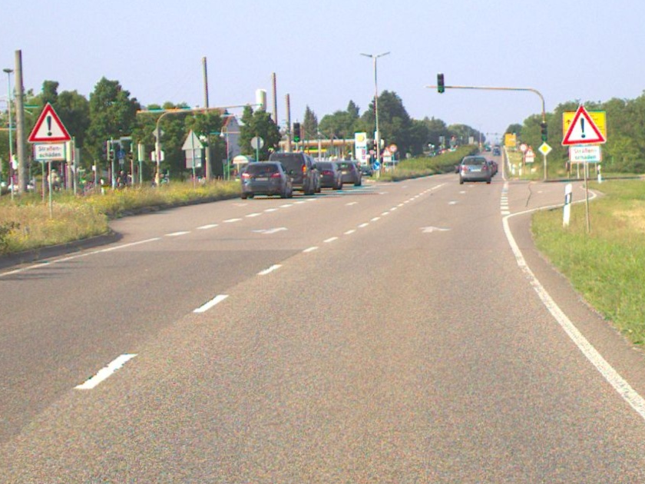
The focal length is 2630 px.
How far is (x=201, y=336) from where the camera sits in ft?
72.4

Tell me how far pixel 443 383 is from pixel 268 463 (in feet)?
14.8

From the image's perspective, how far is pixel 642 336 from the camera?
72.3 feet

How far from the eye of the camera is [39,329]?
909 inches

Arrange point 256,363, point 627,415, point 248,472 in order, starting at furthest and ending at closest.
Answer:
point 256,363 → point 627,415 → point 248,472

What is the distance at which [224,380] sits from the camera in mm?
17766

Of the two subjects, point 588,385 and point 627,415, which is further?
point 588,385

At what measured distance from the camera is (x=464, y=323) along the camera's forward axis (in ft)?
78.0

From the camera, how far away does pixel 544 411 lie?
51.0 ft

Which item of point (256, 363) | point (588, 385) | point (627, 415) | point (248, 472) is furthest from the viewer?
point (256, 363)

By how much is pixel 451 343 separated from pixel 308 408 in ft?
17.7

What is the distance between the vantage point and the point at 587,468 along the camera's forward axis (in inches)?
502

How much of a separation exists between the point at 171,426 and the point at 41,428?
72cm

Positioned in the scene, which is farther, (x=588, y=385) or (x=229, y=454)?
(x=588, y=385)

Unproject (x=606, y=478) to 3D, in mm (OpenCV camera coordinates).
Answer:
(1349, 1114, 12476)

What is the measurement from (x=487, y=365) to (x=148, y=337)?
408 centimetres

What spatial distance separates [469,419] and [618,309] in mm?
10800

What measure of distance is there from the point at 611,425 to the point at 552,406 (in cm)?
112

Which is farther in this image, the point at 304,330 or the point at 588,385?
the point at 304,330

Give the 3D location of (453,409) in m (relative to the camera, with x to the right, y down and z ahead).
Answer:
(0.78, 0.99, 15.63)

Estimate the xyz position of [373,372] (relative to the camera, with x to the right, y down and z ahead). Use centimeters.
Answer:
(36, 90, 1819)

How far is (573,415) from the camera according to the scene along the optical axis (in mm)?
15467

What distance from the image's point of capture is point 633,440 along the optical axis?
14.1 m
